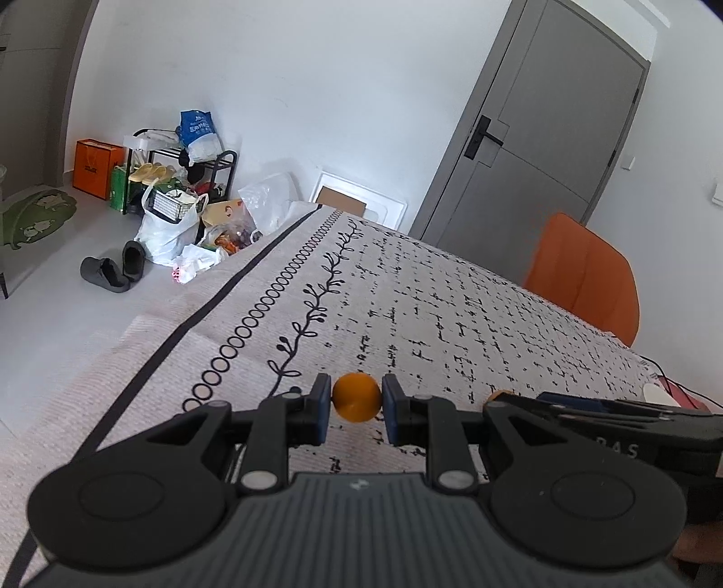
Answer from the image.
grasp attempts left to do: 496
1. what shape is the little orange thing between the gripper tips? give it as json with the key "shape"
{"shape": "round"}
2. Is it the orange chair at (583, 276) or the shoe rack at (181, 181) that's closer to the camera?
the orange chair
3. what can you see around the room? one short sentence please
there's a table with a patterned cloth, an orange chair, a grey door, some slippers, plastic bags and a small black rack.
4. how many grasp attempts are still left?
496 attempts
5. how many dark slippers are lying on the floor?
two slippers
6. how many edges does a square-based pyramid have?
eight edges
